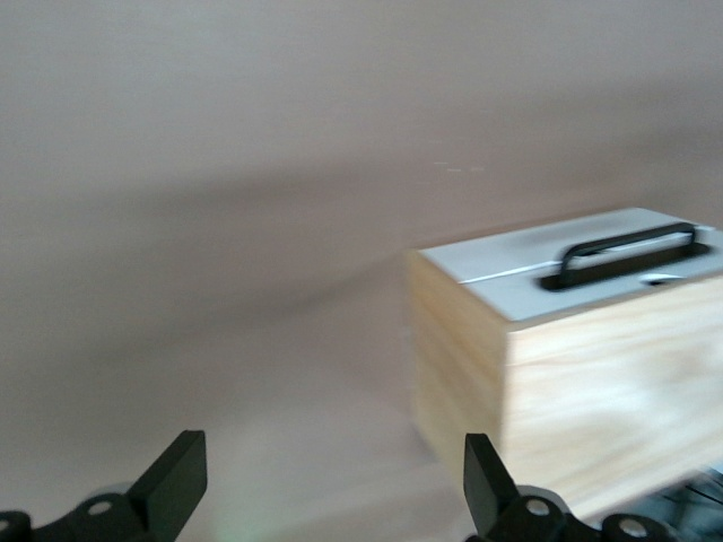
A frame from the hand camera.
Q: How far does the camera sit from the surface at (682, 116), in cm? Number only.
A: 57.7
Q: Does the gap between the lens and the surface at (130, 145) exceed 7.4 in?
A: Yes
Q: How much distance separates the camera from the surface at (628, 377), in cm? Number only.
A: 39.6
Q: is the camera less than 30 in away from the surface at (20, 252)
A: Yes
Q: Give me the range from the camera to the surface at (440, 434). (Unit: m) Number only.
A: 0.509
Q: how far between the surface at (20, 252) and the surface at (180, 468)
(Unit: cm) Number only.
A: 35.2
